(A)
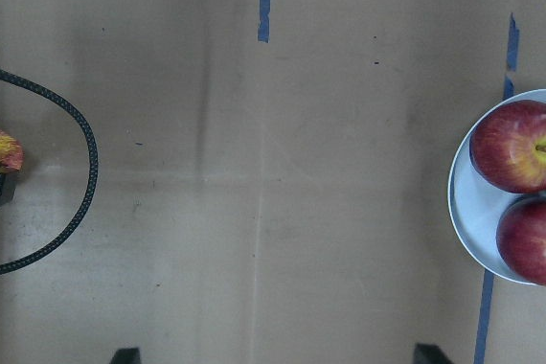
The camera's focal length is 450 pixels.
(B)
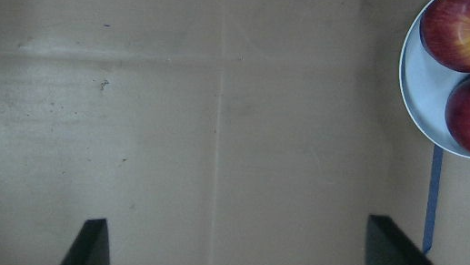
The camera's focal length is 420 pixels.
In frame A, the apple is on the right.
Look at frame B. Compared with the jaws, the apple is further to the right in the image.
